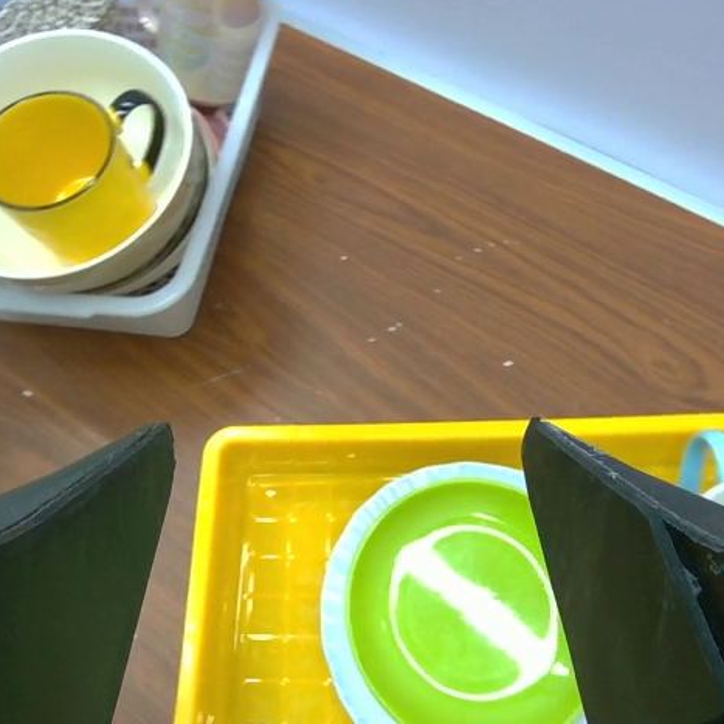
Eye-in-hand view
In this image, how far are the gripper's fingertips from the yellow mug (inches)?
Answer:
14.8 inches
